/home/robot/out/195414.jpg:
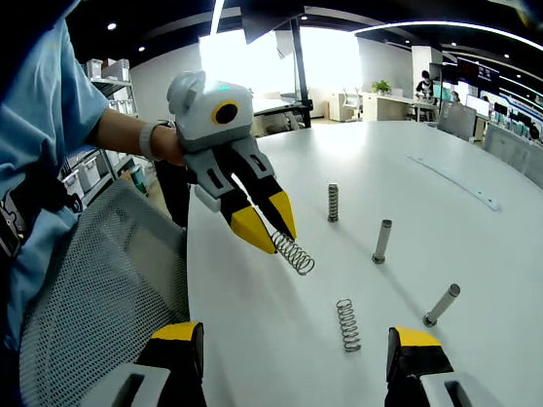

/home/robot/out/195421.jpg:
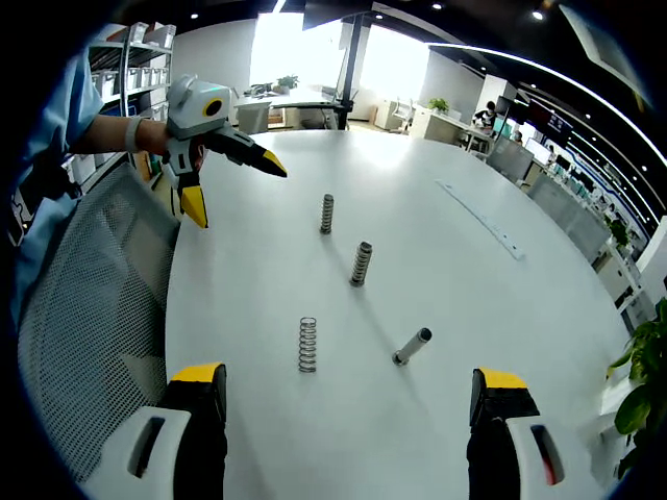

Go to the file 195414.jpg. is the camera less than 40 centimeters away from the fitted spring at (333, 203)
Yep
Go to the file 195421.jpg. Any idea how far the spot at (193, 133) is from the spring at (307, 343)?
27.6 centimeters
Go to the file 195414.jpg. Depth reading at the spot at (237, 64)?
368.7 centimeters
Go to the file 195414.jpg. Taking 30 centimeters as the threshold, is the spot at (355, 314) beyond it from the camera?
Nope
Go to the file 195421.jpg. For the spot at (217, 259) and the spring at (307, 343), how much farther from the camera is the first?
5.1 centimeters
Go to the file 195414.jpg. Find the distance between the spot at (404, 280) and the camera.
18.9 centimeters
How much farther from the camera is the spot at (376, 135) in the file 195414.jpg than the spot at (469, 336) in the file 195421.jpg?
43.7 centimeters
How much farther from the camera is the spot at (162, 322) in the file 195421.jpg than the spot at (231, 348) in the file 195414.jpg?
4.8 centimeters
